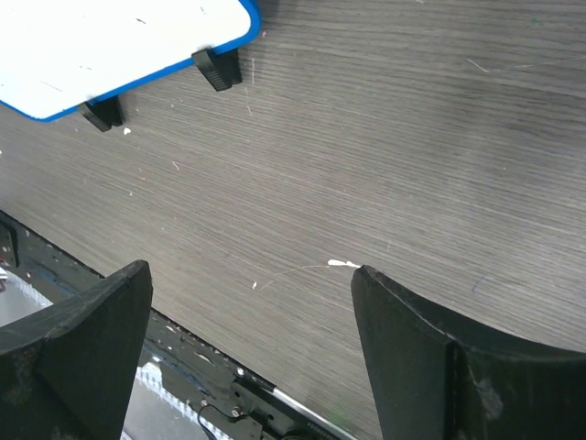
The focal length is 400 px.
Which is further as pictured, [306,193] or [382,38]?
[306,193]

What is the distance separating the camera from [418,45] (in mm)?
218

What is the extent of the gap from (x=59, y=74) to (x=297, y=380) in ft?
1.069

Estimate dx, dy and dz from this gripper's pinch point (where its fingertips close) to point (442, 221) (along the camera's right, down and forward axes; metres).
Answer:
(0.104, -0.019, 0.095)

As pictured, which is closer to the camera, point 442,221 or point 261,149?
point 442,221

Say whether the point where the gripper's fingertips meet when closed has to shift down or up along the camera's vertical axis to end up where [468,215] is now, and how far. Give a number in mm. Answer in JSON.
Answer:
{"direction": "up", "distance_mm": 22}

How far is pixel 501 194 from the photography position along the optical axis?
0.731 feet

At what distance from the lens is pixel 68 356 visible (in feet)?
0.266

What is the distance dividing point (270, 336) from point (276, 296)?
0.044 metres

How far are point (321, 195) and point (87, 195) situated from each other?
0.289 meters

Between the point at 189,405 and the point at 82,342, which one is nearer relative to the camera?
the point at 82,342

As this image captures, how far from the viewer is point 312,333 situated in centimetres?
32.3

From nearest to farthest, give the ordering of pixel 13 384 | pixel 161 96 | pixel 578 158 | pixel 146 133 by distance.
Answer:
pixel 13 384 → pixel 578 158 → pixel 161 96 → pixel 146 133

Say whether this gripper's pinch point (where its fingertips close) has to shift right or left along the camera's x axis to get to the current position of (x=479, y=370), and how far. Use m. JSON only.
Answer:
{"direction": "right", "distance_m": 0.047}

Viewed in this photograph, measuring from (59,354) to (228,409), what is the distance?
0.362m

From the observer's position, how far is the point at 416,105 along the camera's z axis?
229mm

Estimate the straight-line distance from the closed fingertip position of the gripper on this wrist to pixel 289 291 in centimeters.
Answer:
17.7

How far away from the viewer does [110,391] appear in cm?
10.5

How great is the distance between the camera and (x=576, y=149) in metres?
0.201

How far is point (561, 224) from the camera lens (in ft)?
0.701

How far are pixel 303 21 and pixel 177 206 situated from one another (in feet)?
0.630

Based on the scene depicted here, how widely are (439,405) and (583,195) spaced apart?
174mm

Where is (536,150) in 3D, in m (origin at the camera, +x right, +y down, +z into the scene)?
(0.121, -0.035, 0.209)

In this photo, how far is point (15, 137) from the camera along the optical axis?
464 millimetres

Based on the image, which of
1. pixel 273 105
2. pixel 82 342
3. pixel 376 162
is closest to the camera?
pixel 82 342

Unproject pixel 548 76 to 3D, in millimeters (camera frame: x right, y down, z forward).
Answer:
(120, -67, 196)

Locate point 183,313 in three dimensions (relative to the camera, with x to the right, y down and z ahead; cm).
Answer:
(-11.5, 9.8, 40.3)
